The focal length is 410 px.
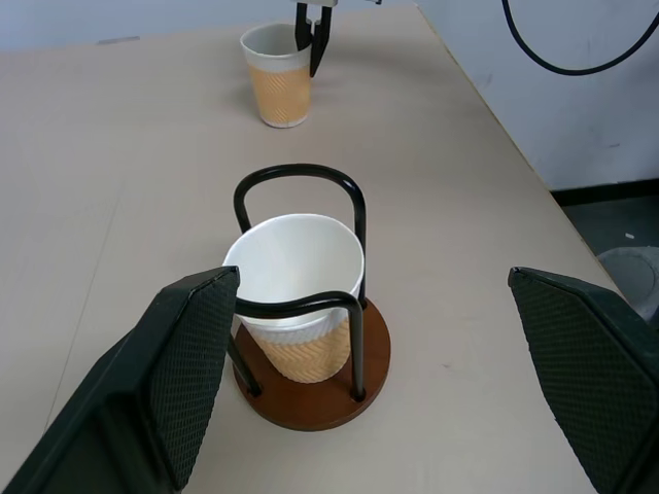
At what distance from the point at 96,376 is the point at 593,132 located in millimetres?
1245

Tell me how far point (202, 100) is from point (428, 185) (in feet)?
0.952

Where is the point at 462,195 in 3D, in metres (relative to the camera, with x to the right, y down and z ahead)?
(0.116, -0.047, 0.352)

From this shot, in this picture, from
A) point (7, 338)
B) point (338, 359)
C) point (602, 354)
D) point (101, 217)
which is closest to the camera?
point (602, 354)

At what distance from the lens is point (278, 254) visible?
22.9 centimetres

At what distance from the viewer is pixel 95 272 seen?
32.1 centimetres

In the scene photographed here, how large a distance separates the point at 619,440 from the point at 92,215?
15.80 inches

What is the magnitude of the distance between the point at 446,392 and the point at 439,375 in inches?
0.45

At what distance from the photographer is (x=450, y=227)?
1.077 feet

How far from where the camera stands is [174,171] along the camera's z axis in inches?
15.50

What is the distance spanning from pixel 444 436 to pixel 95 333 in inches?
9.60

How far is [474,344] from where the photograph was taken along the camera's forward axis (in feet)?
0.868

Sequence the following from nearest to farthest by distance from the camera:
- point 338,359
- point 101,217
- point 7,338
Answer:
point 338,359
point 7,338
point 101,217

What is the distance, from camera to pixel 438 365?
259mm

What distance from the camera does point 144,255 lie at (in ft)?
1.075

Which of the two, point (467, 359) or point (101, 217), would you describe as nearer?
point (467, 359)

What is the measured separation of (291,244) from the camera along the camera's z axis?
228 millimetres

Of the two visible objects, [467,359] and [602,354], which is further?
[467,359]

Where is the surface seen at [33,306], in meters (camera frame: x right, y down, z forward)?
(-0.225, 0.044, 0.304)

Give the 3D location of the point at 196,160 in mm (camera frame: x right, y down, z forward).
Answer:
(-133, -89, 404)

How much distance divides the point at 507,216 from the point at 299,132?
22.2 centimetres

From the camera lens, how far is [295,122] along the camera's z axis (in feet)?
1.401

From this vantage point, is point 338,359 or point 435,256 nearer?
point 338,359
